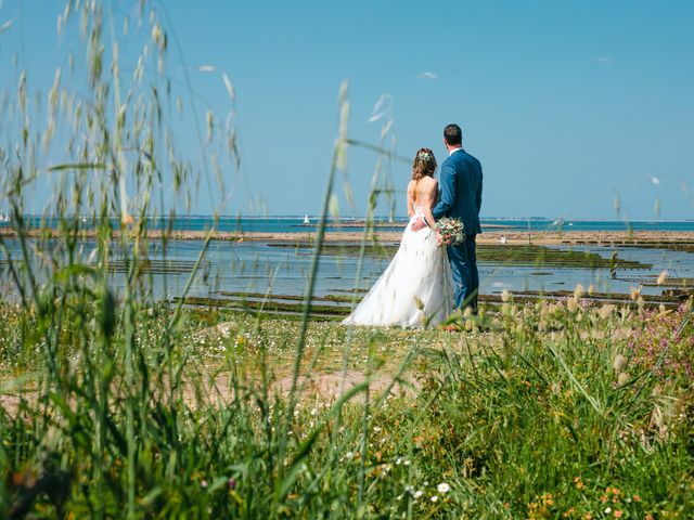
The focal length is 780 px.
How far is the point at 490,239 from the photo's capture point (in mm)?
44469

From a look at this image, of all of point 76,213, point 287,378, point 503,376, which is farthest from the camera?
point 287,378

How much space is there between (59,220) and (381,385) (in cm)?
377

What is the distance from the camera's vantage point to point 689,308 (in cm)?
347

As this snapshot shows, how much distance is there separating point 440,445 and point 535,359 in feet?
2.95

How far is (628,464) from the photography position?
9.82 feet

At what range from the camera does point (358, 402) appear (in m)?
4.43

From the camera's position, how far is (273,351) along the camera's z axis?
7789 millimetres

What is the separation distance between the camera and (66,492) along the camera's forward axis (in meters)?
1.52

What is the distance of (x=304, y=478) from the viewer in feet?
8.05

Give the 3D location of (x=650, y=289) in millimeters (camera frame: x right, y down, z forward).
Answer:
(5608, 552, 14461)

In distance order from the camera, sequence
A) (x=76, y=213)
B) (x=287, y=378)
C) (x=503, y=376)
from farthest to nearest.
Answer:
1. (x=287, y=378)
2. (x=503, y=376)
3. (x=76, y=213)

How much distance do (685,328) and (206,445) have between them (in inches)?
140

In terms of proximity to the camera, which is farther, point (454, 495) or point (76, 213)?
point (454, 495)

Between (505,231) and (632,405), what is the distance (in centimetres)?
6375

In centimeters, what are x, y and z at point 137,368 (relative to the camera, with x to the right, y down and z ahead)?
(-61, 32, 227)

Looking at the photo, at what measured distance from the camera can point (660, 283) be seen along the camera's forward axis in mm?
3379

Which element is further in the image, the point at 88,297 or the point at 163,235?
the point at 88,297

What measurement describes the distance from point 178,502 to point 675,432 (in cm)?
219

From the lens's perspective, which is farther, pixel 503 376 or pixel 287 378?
pixel 287 378

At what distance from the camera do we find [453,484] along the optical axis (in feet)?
10.5

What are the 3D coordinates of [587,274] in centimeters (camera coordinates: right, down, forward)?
(598, 36, 1947)

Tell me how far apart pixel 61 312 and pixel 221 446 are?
0.88 m
